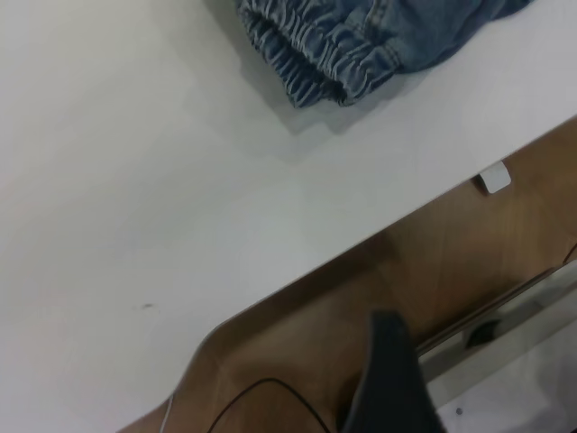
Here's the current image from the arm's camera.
Query: Does pixel (398, 134) lie farther from the camera than pixel (421, 402)? Return JSON.
Result: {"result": true}
Query: At what distance from the camera does pixel (62, 414) appear? I need it in mm. Return JSON.
Result: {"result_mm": 383}
Query: If you measured straight from pixel (421, 402) to pixel (263, 137) with a ruler, what would you get? I need it in mm. Return JSON.
Result: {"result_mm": 344}
Query: Estimate the real-world distance between pixel (62, 414) and pixel (43, 370). I need it in mm. Return JSON.
Result: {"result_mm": 34}
Query: 500 mm: is pixel (43, 370) farther than that from the camera? Return JSON.
Result: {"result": false}
Query: What distance separates pixel (138, 181) from the camera? I need it in mm. Return JSON.
Result: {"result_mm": 418}
Query: How much distance separates the camera from pixel (321, 138)? I need it in mm. Return JSON.
Result: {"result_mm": 413}
Query: Depth to pixel (263, 137), please. I need it in mm. Return JSON.
Result: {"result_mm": 418}
